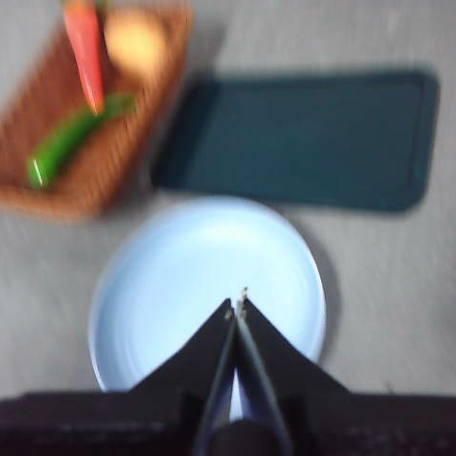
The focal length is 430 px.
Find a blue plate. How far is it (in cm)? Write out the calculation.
Pixel: (173, 275)
Edges: (91, 304), (318, 271)
Span in the image = √((318 − 91)² + (304 − 271)²) = 229 px
Physical span ≈ 20.2 cm
Depth = focal length × physical span / span in the image = 430 × 20.2 / 229 = 37.9 cm
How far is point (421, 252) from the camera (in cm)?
33.5
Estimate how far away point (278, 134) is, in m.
0.425
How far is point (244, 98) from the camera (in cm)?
46.2
